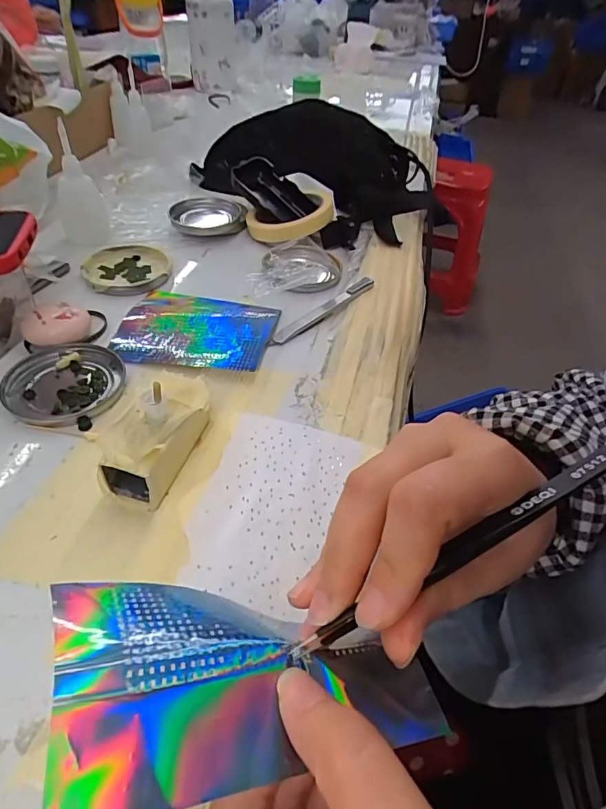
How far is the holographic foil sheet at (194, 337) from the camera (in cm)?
38.7
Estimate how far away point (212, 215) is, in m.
0.524
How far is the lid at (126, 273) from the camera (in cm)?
45.2
